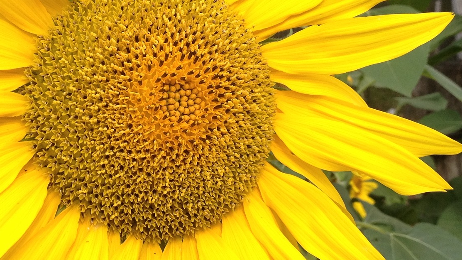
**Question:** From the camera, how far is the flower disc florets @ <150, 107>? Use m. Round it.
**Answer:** 0.26

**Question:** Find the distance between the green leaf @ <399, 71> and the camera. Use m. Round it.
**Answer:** 0.32

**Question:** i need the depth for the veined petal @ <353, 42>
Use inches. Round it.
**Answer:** 11

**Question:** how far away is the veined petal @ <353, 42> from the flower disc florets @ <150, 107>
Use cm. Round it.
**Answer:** 10

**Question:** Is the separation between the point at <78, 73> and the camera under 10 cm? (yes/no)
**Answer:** no

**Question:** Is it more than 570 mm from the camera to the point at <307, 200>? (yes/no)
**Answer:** no

